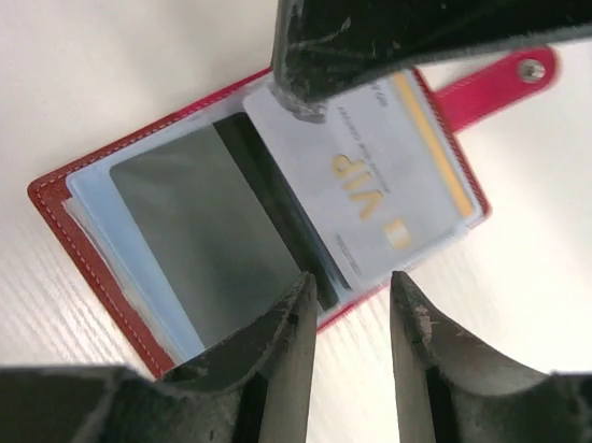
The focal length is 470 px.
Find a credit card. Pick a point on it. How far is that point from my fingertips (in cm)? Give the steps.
Where the fingertips would meet: pixel (352, 283), depth ≈ 14.9 cm
Credit card: pixel (371, 169), depth ≈ 18.3 cm
Ahead = object depth − fingertip depth = 18.3 − 14.9 = 3.4 cm
Right of the fingertips ≈ 0.7 cm
Down from the fingertips ≈ -4.1 cm
Distance = √(ahead² + right² + down²) = √(3.4² + 0.7² + (-4.1)²) = 5.4 cm
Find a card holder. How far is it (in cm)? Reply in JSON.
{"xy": [497, 86], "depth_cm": 21.7}
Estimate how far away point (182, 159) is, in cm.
17.0
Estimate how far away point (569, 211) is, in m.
0.237
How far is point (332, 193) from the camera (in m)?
0.180
